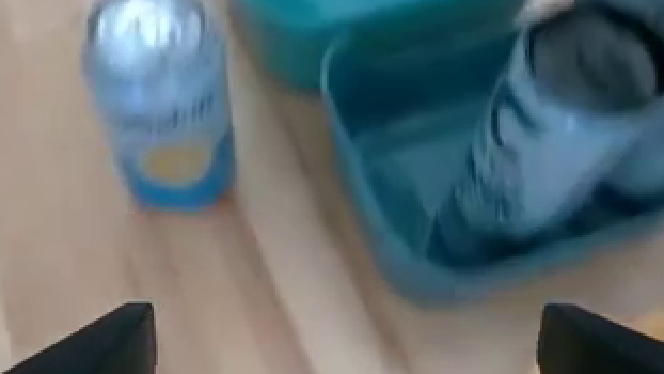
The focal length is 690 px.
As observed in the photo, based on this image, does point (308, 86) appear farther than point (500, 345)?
Yes

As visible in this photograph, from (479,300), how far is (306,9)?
22.1cm

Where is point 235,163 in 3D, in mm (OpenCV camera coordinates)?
(-56, -13, 397)

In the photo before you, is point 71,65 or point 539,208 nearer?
point 539,208

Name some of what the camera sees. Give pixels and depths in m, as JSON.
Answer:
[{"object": "silver-and-blue soda can", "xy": [161, 90], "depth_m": 0.304}]

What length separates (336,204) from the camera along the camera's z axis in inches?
15.76

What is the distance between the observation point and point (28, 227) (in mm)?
379

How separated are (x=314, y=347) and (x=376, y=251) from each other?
6.0 centimetres

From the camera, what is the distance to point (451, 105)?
0.432m

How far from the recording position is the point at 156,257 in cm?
37.6

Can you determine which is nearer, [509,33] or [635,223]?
[635,223]

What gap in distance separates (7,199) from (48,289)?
0.208 ft

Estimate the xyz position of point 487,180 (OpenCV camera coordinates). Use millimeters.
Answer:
(67, -3, 307)

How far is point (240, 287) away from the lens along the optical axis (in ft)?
1.220

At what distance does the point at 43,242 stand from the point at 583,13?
293 millimetres

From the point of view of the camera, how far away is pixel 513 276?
0.308 metres

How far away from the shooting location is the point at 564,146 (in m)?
0.261

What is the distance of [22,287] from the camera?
36.3 cm
